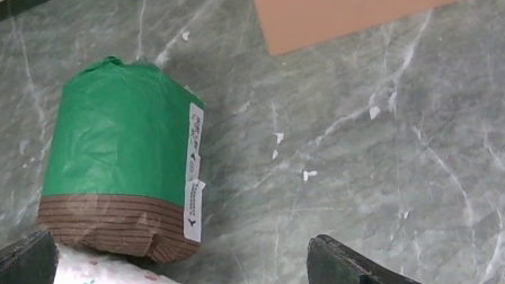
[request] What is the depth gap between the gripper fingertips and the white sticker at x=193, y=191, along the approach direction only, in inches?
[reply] around 4.9 in
